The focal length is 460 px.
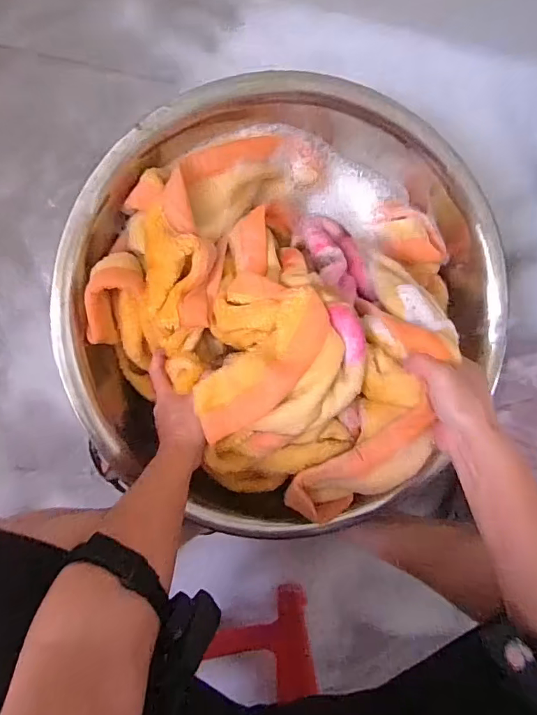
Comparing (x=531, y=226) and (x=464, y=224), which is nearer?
(x=464, y=224)

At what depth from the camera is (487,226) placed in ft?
1.98

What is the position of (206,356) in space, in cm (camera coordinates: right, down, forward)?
(-8.0, -0.1, 59.2)

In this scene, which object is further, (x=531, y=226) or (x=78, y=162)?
(x=531, y=226)

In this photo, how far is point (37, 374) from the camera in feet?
2.34

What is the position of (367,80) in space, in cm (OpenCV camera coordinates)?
(15.5, -43.6, 72.6)

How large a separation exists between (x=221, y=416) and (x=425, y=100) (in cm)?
62.0

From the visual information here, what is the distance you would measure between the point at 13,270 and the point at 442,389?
2.026ft

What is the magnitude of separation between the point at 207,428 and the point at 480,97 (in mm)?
677

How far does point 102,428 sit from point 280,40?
0.64 m

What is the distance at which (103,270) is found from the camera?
537 mm

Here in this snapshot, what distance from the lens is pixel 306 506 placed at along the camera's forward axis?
21.87 inches

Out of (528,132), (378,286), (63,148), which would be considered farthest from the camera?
(528,132)

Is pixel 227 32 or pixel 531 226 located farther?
pixel 531 226

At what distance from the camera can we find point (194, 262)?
1.767 feet

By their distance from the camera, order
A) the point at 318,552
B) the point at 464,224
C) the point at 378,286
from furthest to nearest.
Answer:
the point at 318,552
the point at 464,224
the point at 378,286

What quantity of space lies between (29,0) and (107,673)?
0.83m

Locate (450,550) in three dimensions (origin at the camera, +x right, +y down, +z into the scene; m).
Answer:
(0.224, 0.238, 0.568)

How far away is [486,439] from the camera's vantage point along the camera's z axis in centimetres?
42.2

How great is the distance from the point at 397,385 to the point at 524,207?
0.51 m

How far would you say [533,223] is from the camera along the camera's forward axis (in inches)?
31.30

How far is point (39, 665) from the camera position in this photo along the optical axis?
0.29m

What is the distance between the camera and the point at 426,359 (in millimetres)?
480
